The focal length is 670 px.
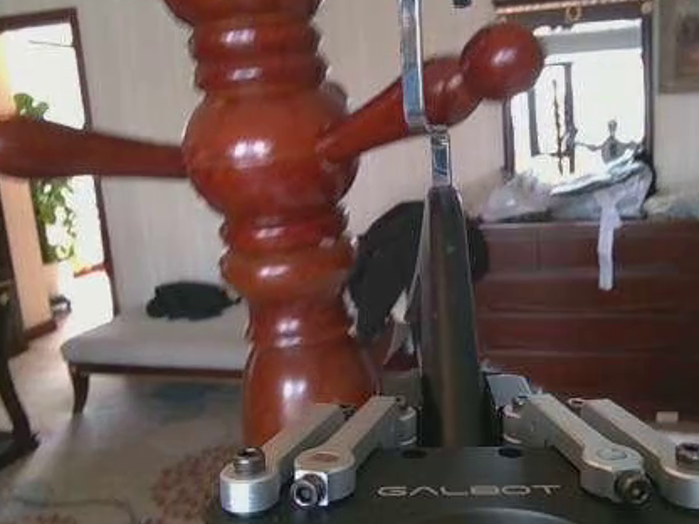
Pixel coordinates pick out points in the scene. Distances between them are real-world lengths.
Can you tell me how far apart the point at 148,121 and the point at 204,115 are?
380.3 cm

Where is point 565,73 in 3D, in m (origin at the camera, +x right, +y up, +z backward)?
(1.032, 0.905, -3.056)

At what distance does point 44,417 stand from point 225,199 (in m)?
3.614

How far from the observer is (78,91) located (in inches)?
157.95

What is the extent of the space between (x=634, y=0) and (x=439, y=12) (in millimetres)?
926

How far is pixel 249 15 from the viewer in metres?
0.298

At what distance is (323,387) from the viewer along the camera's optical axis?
347mm

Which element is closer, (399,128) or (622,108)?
(399,128)

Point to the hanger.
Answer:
(412, 29)

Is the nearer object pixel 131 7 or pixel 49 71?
pixel 131 7

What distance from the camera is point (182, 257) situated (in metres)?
4.013

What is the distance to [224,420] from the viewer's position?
3268mm

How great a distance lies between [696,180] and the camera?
3023mm

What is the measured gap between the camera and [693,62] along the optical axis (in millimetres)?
2902

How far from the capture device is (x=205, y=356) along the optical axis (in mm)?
3217

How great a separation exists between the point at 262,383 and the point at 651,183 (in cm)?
290.2

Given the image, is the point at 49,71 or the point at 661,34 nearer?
the point at 661,34

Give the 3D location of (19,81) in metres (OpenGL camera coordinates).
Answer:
(-2.168, 1.196, -4.531)
